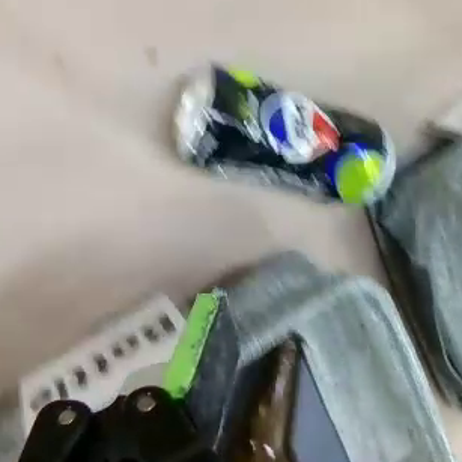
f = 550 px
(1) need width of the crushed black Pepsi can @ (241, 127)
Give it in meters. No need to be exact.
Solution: approx. 0.06 m
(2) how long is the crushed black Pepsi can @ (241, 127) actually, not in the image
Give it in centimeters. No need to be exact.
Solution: approx. 14 cm
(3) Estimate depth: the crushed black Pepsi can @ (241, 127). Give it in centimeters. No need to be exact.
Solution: approx. 30 cm
